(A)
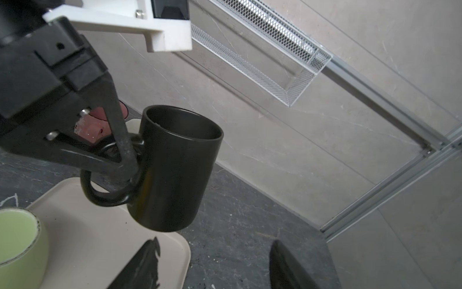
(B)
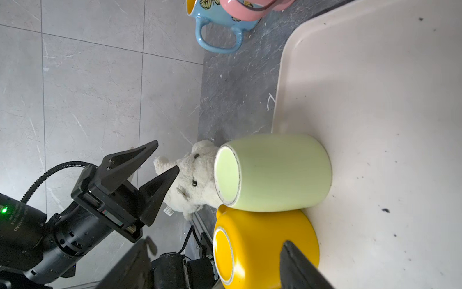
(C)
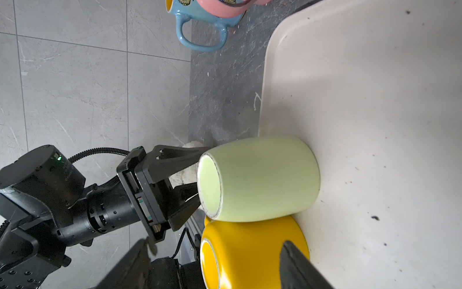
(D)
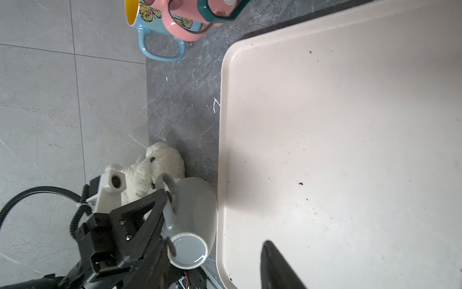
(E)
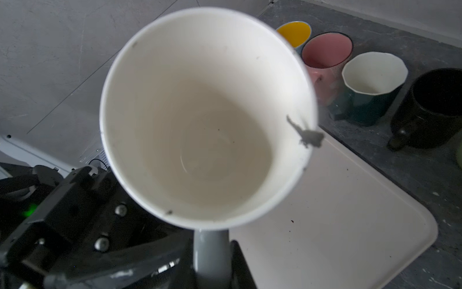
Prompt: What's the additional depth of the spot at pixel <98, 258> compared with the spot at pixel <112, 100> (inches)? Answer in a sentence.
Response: It's 1.3 inches farther away.

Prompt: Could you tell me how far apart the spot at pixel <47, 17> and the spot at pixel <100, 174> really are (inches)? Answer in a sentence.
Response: That's roughly 21.7 inches.

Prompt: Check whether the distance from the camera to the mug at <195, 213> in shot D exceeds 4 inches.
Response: Yes

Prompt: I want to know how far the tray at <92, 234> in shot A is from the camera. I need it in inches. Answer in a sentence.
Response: I'd say 12.3 inches.

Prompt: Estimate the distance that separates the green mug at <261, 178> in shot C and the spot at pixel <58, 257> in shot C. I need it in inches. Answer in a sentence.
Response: My estimate is 9.5 inches.

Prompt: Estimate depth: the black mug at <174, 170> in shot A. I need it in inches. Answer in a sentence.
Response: The camera is 6.3 inches from the black mug at <174, 170> in shot A.

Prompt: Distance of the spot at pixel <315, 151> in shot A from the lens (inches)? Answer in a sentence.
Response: That's 25.7 inches.

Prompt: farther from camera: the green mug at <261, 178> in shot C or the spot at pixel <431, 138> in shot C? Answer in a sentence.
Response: The green mug at <261, 178> in shot C is deeper.

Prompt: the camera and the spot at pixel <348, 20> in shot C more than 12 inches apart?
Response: No

